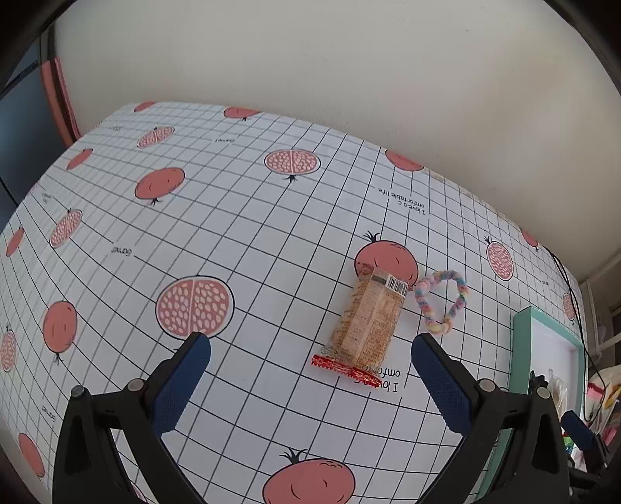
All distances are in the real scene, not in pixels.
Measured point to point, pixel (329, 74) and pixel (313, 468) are 51.8 centimetres apart.
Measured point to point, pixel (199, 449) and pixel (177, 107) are 56.1 centimetres apart.
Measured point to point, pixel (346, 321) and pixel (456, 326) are 12.8 centimetres apart.
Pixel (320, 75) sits 31.7 centimetres from the camera.
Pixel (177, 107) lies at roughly 35.9 centimetres from the camera.
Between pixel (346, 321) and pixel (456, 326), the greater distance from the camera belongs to pixel (456, 326).
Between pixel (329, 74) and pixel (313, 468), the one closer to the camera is pixel (313, 468).
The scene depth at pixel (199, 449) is 12.8 centimetres.
